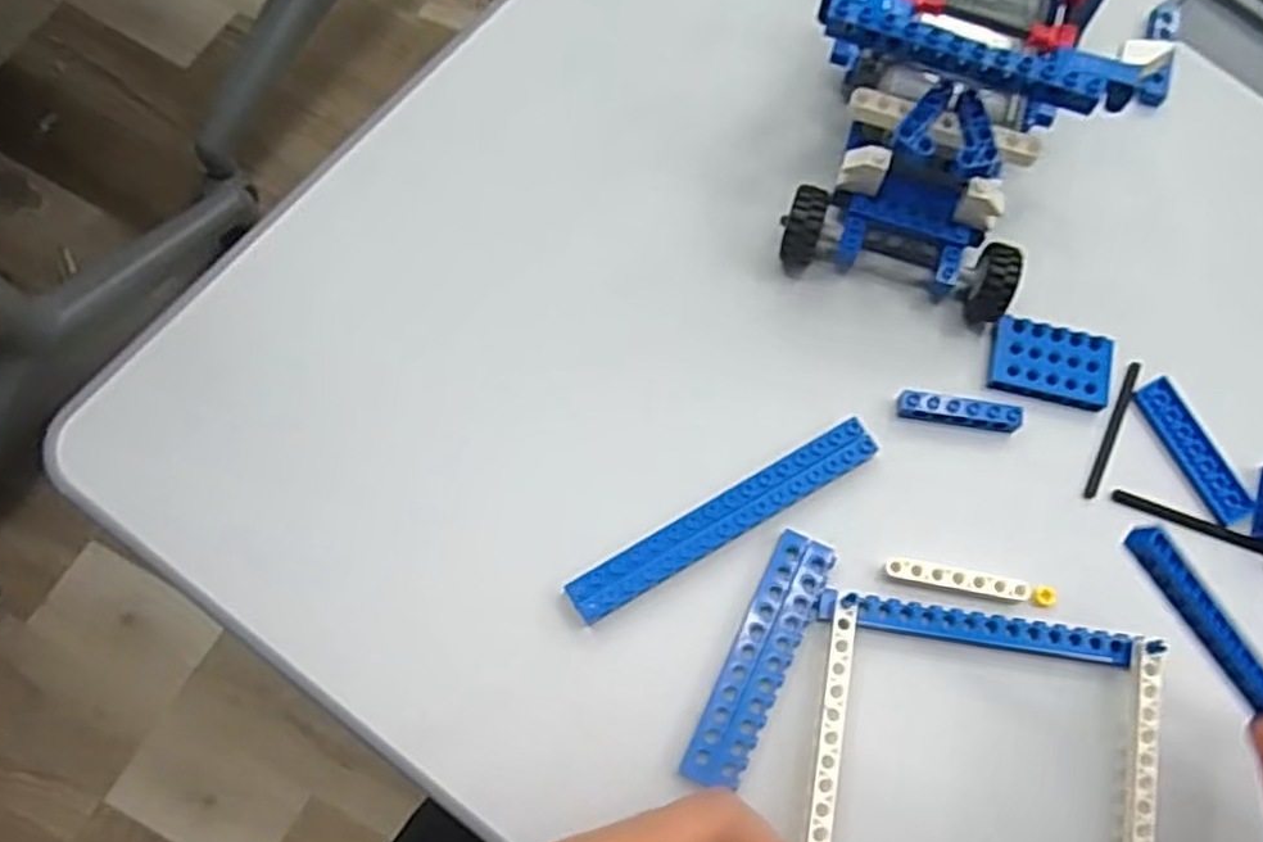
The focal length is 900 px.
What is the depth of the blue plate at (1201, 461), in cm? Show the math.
Endpoints: (1145, 383), (1244, 525)
True size ~ 6.9 cm
Apparent size = sqrt((1244 - 1145)**2 + (525 - 383)**2) = 173 px
Distance from the camera = focal length * true size / apparent size = 900 * 6.9 / 173 = 35.9 cm
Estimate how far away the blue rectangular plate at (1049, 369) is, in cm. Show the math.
Endpoints: (989, 350), (1112, 376)
True size ~ 5.0 cm
Apparent size = sqrt((1112 - 989)**2 + (376 - 350)**2) = 126 px
Distance from the camera = focal length * true size / apparent size = 900 * 5.0 / 126 = 35.7 cm
